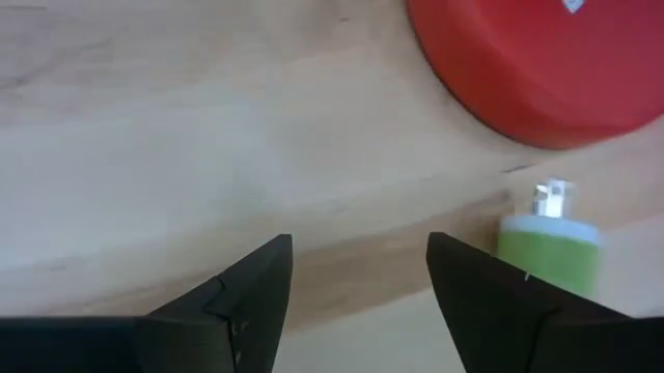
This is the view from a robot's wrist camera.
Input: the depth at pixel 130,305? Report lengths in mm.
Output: 114
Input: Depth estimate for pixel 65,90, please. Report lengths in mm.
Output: 116
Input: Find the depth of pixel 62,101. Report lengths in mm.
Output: 115
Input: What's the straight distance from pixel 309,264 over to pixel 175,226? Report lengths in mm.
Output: 51
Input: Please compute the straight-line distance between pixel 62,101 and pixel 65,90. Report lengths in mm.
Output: 4
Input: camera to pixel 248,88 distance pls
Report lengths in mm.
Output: 131
